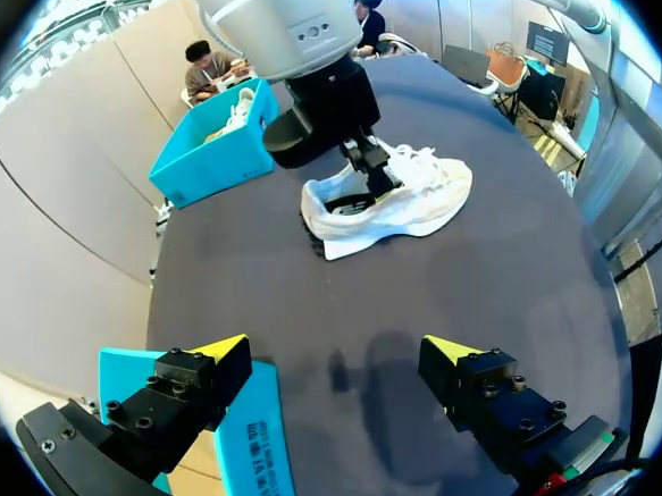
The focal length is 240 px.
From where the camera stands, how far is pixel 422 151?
31.7cm

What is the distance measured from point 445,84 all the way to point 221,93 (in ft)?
2.43

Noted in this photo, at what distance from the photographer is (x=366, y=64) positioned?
2.577ft

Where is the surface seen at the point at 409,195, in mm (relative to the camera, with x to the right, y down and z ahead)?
(104, -69, 302)

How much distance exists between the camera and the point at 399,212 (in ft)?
1.05

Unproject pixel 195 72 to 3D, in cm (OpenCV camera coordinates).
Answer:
(-125.1, -160.8, 149.2)

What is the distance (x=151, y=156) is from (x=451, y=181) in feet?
8.09

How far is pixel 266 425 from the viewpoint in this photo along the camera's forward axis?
233 mm

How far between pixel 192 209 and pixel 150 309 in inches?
10.84

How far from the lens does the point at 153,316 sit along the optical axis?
1.370 feet

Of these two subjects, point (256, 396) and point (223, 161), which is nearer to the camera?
point (256, 396)

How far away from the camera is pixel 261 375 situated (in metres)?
0.27

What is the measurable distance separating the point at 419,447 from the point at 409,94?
32.10 inches

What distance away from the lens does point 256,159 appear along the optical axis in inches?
19.21

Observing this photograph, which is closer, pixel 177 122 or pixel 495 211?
pixel 495 211

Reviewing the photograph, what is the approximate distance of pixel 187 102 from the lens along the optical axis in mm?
1791

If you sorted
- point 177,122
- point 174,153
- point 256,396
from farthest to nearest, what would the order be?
point 177,122 > point 174,153 > point 256,396

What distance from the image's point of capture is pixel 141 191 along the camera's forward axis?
1575mm

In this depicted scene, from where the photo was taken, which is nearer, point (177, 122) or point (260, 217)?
point (260, 217)

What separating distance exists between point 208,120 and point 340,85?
76.3 centimetres

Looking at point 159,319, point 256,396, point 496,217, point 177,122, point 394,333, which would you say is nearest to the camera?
point 256,396

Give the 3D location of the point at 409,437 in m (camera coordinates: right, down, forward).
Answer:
(0.099, 0.245, 0.226)

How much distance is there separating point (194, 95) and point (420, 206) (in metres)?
2.46
